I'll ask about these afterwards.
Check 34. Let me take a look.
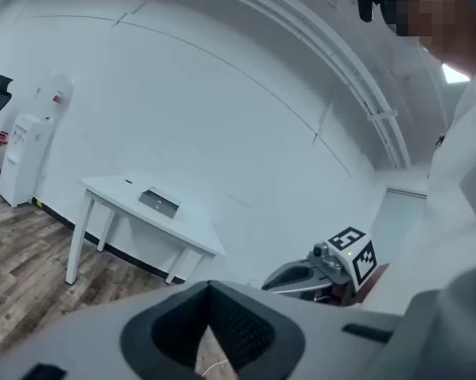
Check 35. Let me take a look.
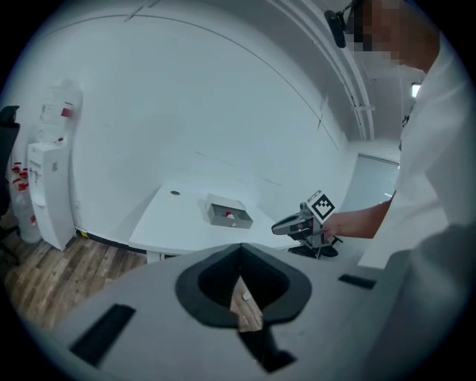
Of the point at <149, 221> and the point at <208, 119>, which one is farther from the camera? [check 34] The point at <208, 119>.
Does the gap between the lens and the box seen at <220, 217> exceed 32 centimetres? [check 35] Yes.
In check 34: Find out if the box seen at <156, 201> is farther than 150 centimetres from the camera No.
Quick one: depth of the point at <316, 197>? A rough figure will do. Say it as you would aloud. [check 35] Twenty-seven centimetres.
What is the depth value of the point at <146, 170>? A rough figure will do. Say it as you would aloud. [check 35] Sixty-five centimetres.
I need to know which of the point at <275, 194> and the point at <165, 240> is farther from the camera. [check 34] The point at <275, 194>.
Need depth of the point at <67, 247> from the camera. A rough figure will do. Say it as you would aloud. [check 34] Sixty-nine centimetres.
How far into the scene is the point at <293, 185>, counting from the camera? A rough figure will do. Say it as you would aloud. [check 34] One hundred fifty-two centimetres.
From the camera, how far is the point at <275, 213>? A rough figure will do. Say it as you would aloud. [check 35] One hundred thirty centimetres.
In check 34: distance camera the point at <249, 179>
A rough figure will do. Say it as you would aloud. One hundred thirty-seven centimetres.
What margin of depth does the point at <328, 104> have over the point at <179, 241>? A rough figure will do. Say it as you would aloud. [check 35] Eighty centimetres.
